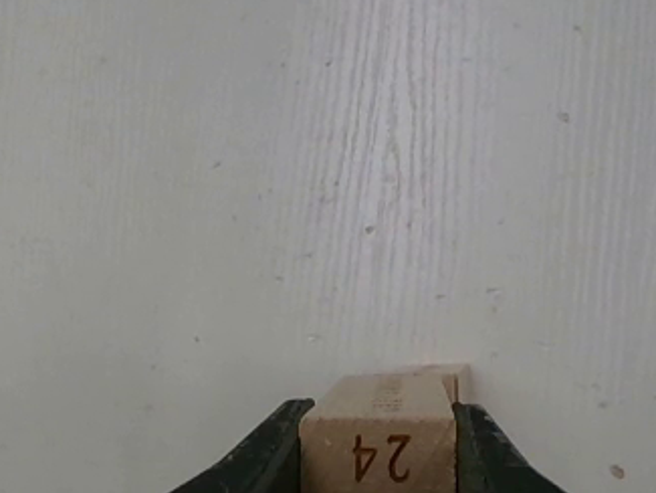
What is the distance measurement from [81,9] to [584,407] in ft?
0.804

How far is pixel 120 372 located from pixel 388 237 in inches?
4.57

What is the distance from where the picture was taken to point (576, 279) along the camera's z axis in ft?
0.911

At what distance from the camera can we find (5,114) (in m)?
0.332

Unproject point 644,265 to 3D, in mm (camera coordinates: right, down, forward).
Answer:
(113, 7, 273)

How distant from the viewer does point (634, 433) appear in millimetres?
267

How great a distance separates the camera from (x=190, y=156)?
31.3cm

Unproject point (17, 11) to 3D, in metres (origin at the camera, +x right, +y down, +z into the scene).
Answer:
(-0.121, -0.091, 0.335)

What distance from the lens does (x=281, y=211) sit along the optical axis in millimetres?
304

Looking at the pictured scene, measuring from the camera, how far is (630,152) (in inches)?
10.96

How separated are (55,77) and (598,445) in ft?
0.821

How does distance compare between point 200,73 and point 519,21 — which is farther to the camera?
point 200,73

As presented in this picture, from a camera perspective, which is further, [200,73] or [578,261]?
[200,73]

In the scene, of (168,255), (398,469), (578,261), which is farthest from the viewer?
(168,255)

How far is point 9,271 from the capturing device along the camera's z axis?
324mm

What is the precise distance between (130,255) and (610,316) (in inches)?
7.17

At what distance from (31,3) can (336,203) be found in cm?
14.6

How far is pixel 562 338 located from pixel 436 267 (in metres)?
0.052

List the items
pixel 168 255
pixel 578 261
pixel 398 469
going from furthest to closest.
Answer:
pixel 168 255
pixel 578 261
pixel 398 469

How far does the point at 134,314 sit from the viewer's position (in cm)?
31.2

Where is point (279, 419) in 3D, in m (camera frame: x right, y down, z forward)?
(-0.008, 0.029, 0.132)

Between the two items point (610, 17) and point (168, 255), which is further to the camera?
point (168, 255)

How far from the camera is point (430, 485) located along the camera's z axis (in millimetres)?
117
